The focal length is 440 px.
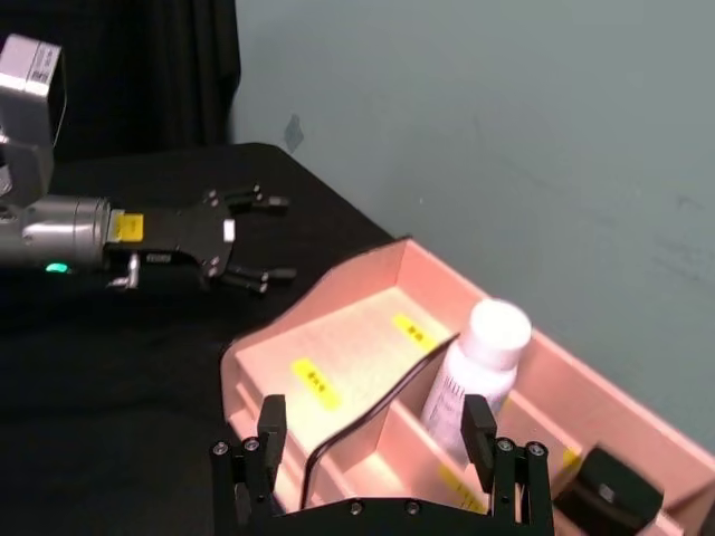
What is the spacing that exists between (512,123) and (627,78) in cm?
11.6

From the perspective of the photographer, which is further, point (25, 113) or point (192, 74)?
point (192, 74)

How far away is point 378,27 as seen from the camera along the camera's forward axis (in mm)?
583

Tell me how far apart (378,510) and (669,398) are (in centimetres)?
43.5

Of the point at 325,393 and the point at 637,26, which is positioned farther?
the point at 637,26

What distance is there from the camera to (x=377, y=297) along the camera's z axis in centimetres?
41.7

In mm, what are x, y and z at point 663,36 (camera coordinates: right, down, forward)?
(243, -183, 344)

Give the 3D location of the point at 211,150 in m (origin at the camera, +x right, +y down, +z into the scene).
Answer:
(-0.267, -0.221, 0.819)

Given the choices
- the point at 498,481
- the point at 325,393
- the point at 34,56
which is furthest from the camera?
the point at 325,393

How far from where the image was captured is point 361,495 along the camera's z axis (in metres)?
0.308

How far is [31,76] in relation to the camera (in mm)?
223

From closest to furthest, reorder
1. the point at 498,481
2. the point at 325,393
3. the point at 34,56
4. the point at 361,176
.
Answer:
the point at 498,481, the point at 34,56, the point at 325,393, the point at 361,176

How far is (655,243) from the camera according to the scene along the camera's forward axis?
0.389 metres

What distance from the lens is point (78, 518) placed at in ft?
1.004

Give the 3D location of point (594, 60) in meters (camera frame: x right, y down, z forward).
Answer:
(0.213, -0.185, 0.387)

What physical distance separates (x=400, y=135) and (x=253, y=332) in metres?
0.382

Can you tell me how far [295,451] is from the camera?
30.1cm

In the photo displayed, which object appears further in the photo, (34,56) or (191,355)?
(191,355)

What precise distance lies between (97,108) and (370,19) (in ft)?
1.882

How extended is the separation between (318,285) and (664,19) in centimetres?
34.2

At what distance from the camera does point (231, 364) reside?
34.1 centimetres

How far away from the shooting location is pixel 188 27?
848 mm

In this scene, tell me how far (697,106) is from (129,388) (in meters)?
0.528
